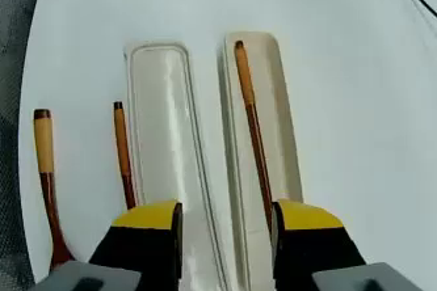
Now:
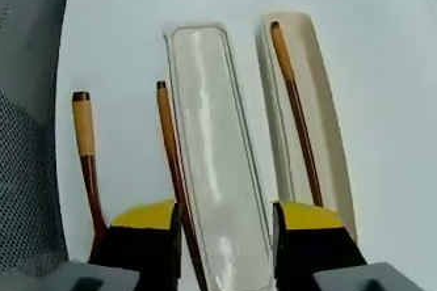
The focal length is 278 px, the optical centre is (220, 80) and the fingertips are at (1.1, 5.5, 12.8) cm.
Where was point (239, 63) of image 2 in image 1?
[198, 84]
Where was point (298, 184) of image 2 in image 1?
[251, 205]
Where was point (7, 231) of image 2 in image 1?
out of view
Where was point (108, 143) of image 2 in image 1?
[66, 160]
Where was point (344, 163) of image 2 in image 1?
[299, 184]
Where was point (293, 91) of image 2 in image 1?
[252, 112]
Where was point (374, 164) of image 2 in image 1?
[335, 185]
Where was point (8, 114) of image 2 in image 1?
out of view
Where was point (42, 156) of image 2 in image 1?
[10, 162]
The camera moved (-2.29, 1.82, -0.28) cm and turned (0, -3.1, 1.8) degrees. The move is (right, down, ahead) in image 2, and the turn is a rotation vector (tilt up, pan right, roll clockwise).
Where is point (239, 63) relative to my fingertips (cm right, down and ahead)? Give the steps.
Match in image 1: (198, 84)
Lens distortion: small
Corrected for the turn = (198, 84) rotated by (0, 3.1, -1.8) degrees = (213, 84)
Parallax in x = 213 − 239 = -26 px
Pixels from centre = 213 − 220 = -7 px
Depth = (focal length × move right − pixels from centre × move ahead) ÷ parallax = (278 × (-2.29) − (-7) × (-0.28)) ÷ (-26) = (-636.62 − 1.96) ÷ (-26) = -638.58 ÷ (-26) = 24.6 cm
Right of the camera = (x − centre x) × depth ÷ focal length = (239 − 220) × 24.6 ÷ 278 = 1.7 cm
Down from the camera = (y − centre y) × depth ÷ focal length = (63 − 80) × 24.6 ÷ 278 = -1.5 cm
From the fingertips = (right, down, depth) − fingertips = (1.7, -1.5, 24.6) − (1.1, 5.5, 12.8) = (0.6, -7.0, 11.8) cm
Between the fingers? no
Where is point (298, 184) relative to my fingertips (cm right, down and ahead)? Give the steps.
Match in image 1: (251, 205)
Lens distortion: too large to triangulate
Depth ≈ 20.3 cm
Right of the camera ≈ 6.2 cm
Down from the camera ≈ 8.3 cm
From the fingertips = (right, down, depth) − fingertips = (6.2, 8.3, 20.3) − (1.1, 5.5, 12.8) = (5.1, 2.8, 7.5) cm
Between the fingers? no
